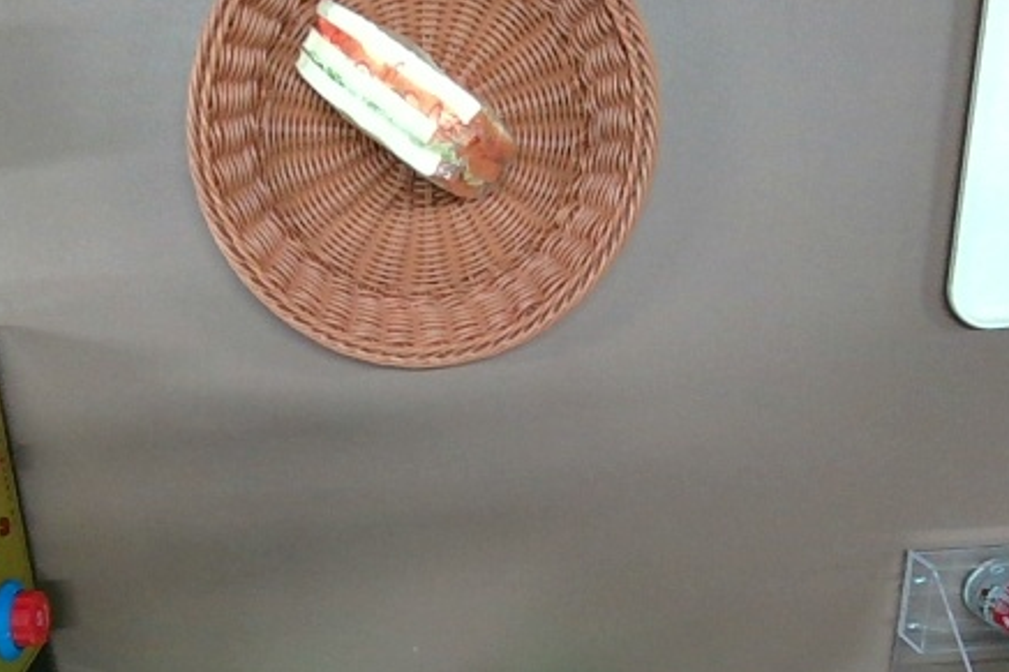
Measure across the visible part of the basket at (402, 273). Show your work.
Real size ≈ 29.3 cm
Opposite edges: (190, 127), (656, 127)
Size in pixels = 656 − 190 = 466 px
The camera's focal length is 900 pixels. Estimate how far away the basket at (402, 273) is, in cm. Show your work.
Distance = focal length × real size ÷ size in pixels = 900 × 29.3 ÷ 466 = 56.6 cm
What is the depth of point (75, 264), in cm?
63.3
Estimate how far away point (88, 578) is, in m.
0.71
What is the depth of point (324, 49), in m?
0.54
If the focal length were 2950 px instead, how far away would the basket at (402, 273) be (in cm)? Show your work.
Distance = focal length × real size ÷ size in pixels = 2950 × 29.3 ÷ 466 = 185.5 cm
